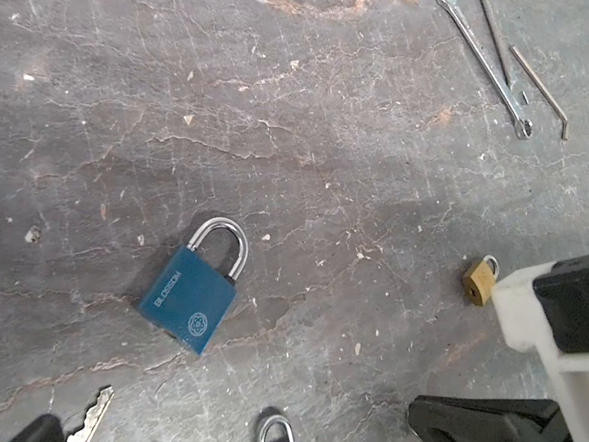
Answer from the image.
[request] depth check: the small blue padlock located at (188, 298) vs the brass padlock located at (479, 277), which is farther
Tell me briefly.
[reply] That's the brass padlock.
[request] how long the small blue padlock located at (188, 298) in real life
Answer in cm. Tell me briefly.
[reply] Around 6.2 cm long.
[request] How wide does the small blue padlock located at (188, 298) measure (cm)? Tell me briefly.
[reply] The small blue padlock located at (188, 298): about 3.6 cm.
